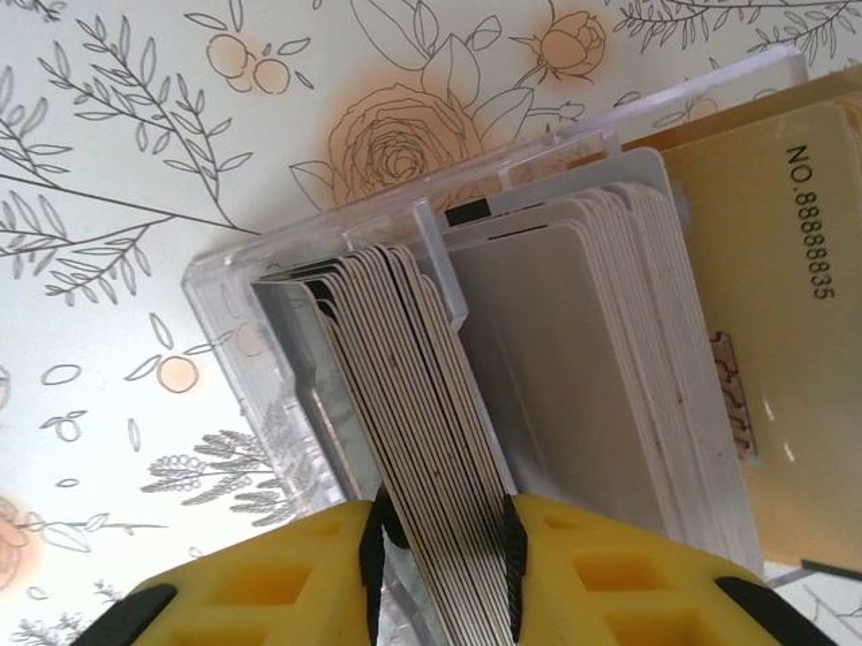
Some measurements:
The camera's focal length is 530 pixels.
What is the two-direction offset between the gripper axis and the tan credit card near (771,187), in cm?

5.2 cm to the right / 5.6 cm up

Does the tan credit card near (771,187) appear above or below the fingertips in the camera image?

above

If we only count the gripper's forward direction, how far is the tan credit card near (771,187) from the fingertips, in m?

0.014 m

